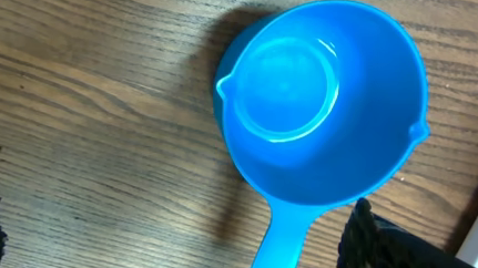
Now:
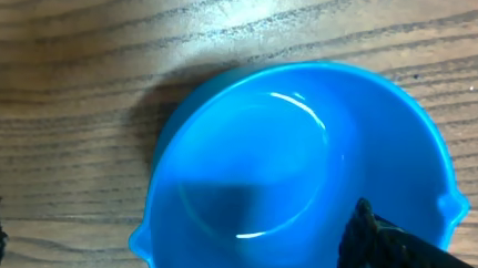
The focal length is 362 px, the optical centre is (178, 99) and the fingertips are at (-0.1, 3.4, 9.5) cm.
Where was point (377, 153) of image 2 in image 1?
[372, 91]
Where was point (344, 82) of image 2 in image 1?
[363, 22]
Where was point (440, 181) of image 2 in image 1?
[416, 113]
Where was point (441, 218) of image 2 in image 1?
[409, 138]
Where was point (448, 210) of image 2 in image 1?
[415, 134]
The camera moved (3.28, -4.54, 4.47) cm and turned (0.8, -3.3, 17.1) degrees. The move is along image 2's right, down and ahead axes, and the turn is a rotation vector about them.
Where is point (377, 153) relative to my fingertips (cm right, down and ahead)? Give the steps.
Same point in image 1: (372, 91)
Lens distortion: small
Without the rotation = (372, 91) rotated by (-0.8, 3.3, -17.1) degrees = (388, 34)
Disparity in y = 34 - 153 = -119 px
Pixels from centre = 34 - 99 = -65 px
Depth = (focal length · move down - pixels from centre · move ahead) / disparity = (362 · (-4.54) - (-65) · 4.47) / (-119) = (-1643.48 - (-290.55)) / (-119) = -1352.93 / (-119) = 11.4 cm
Right of the camera = (x - centre x) · depth / focal length = (377 - 178) · 11.4 / 362 = 6.3 cm
Down from the camera = (y - centre y) · depth / focal length = (153 - 99) · 11.4 / 362 = 1.7 cm
From the fingertips = (right, down, depth) - fingertips = (6.3, 1.7, 11.4) - (-0.1, 3.4, 9.5) = (6.4, -1.7, 1.9) cm
Would closing now pinch that exact spot? no
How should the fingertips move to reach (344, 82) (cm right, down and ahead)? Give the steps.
Same point in image 1: (363, 22)
Lens distortion: small
Without the rotation = (363, 22) rotated by (-0.8, 3.3, -17.1) degrees = (358, -30)
Disparity in y = -30 - 82 = -112 px
Pixels from centre = -30 - 99 = -129 px
Depth = (focal length · move down - pixels from centre · move ahead) / disparity = (362 · (-4.54) - (-129) · 4.47) / (-112) = (-1643.48 - (-576.63)) / (-112) = -1066.85 / (-112) = 9.5 cm
Right of the camera = (x - centre x) · depth / focal length = (344 - 178) · 9.5 / 362 = 4.4 cm
Down from the camera = (y - centre y) · depth / focal length = (82 - 99) · 9.5 / 362 = -0.4 cm
From the fingertips = (right, down, depth) - fingertips = (4.4, -0.4, 9.5) - (-0.1, 3.4, 9.5) = (4.5, -3.8, 0.0) cm
Would closing now pinch that exact spot? no
